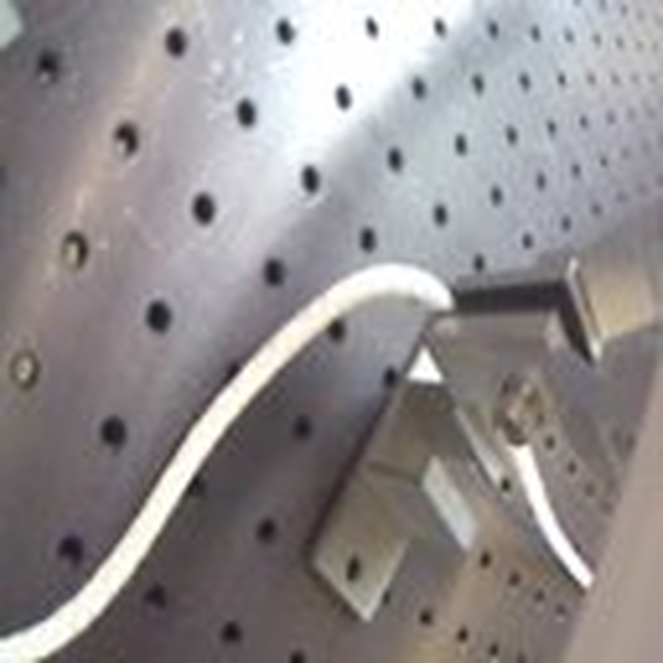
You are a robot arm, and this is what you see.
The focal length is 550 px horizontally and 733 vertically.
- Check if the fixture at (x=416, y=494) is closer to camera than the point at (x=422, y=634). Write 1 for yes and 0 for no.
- 1
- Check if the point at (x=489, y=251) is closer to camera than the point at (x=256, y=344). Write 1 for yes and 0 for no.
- 0
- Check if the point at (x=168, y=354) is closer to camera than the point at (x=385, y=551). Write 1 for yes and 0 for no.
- 1
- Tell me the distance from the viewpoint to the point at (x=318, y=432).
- 15.7 centimetres
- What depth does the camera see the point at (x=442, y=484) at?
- 14.7 centimetres
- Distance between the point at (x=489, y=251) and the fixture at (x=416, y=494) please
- 8.7 centimetres
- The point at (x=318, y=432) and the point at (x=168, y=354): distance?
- 4.8 centimetres
